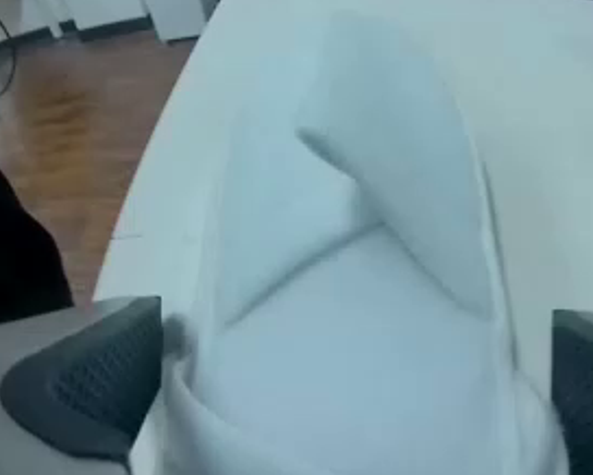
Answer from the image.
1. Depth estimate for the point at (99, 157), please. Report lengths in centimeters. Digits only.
141.2
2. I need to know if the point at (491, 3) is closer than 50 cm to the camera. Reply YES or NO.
YES
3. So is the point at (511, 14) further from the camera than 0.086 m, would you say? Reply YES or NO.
YES
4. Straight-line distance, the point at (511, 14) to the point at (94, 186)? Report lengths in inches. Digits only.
60.8
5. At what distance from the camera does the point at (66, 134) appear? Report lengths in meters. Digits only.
1.529
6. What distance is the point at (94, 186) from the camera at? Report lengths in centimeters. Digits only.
133.8
